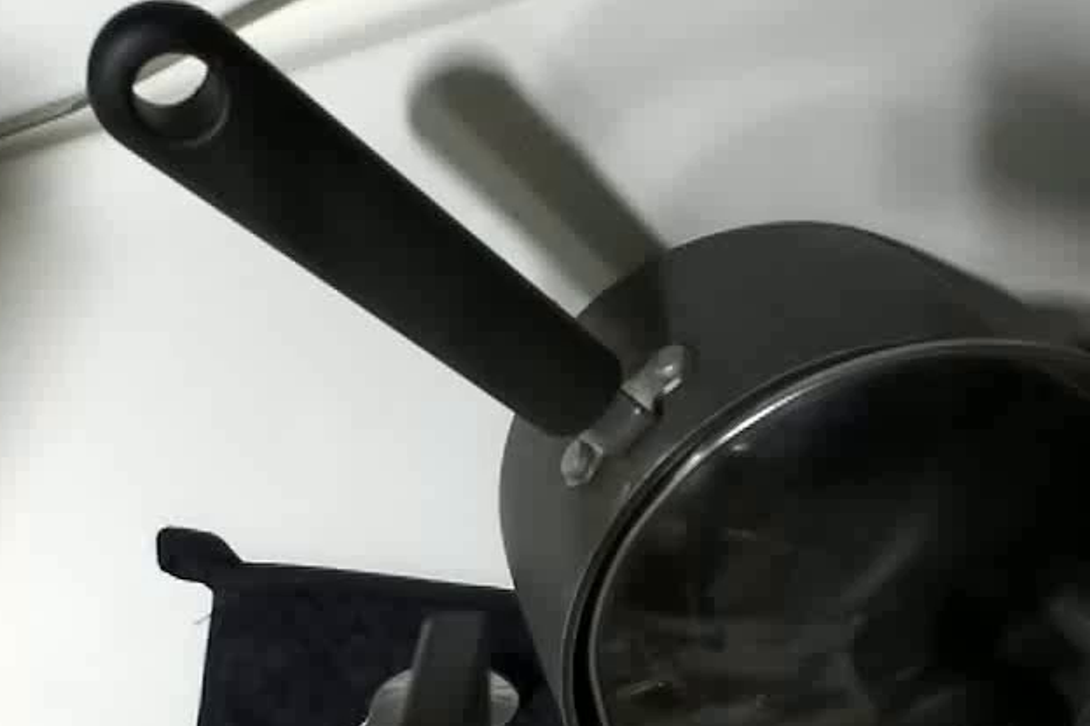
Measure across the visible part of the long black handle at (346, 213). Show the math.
Actual size: about 14.7 cm
Endpoints: (102, 30), (607, 409)
Size in pixels = sqrt((607 - 102)^2 + (409 - 30)^2) = 631 px
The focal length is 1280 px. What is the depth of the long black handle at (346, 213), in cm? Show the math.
Depth = focal length * actual size / size in pixels = 1280 * 14.7 / 631 = 29.8 cm
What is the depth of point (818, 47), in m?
0.396
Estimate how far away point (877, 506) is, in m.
0.344
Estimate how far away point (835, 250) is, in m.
0.409
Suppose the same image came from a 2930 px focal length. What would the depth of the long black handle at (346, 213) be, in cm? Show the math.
Depth = focal length * actual size / size in pixels = 2930 * 14.7 / 631 = 68.3 cm
